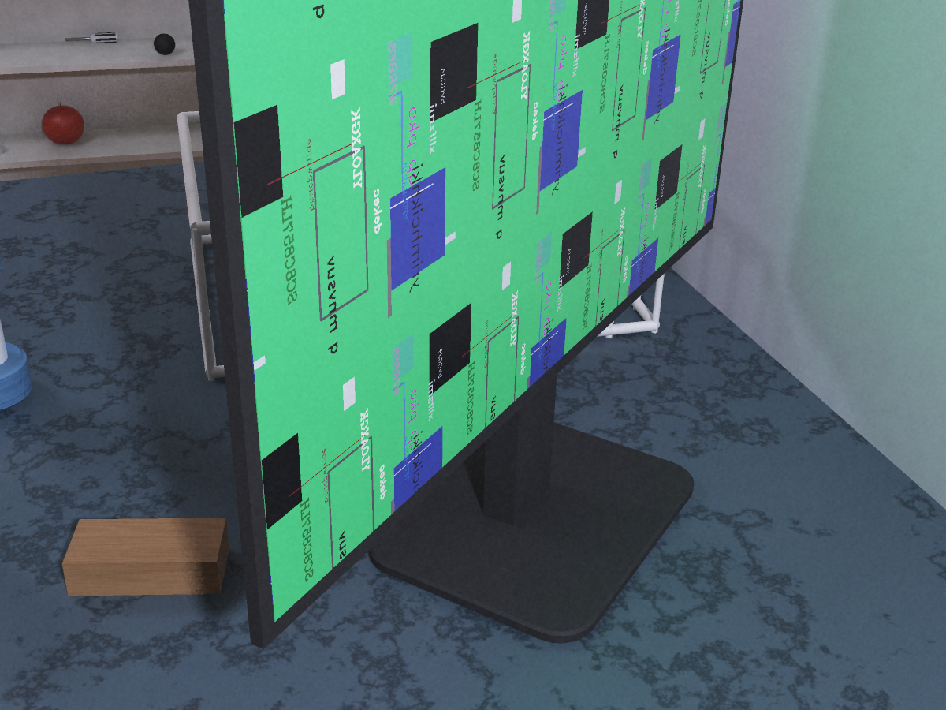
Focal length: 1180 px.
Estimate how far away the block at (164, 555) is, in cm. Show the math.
Physical span ≈ 10.4 cm
Edge pixels: (64, 557), (227, 555)
Apparent span = sqrt((227 - 64)^2 + (557 - 555)^2) = 163 px
Depth = focal length * physical span / apparent span = 1180 * 10.4 / 163 = 75.3 cm
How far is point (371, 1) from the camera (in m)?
0.50
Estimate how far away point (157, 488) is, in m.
0.88
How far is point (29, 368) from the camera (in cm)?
102.9
